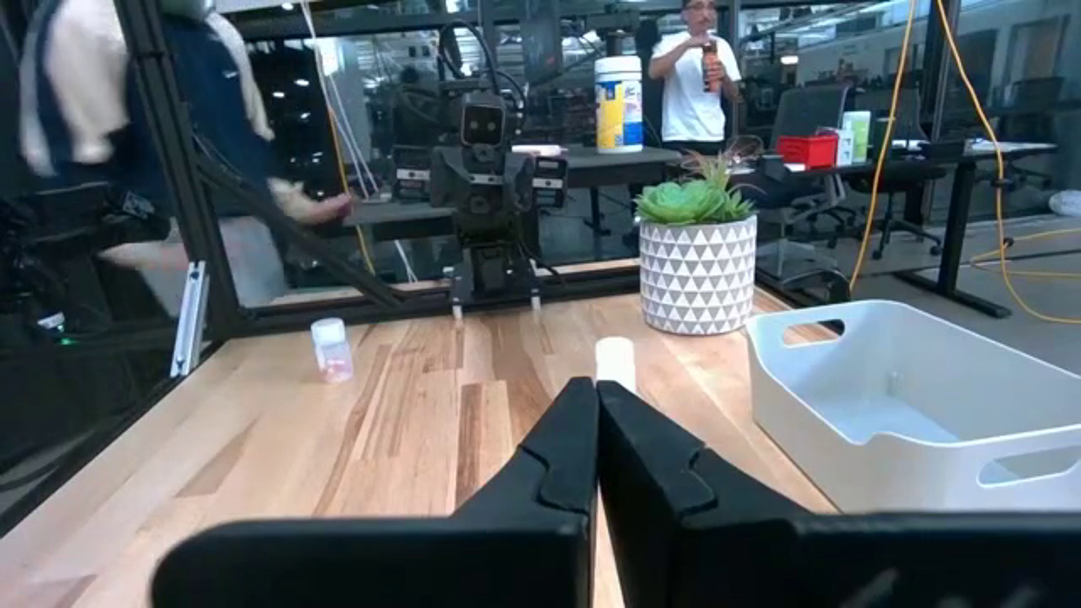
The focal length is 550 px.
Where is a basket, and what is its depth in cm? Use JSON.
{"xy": [921, 419], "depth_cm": 42.6}
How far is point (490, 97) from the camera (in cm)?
58.5
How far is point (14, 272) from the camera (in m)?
0.739
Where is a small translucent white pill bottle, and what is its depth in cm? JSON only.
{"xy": [328, 328], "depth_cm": 57.3}
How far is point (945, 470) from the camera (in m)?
0.267
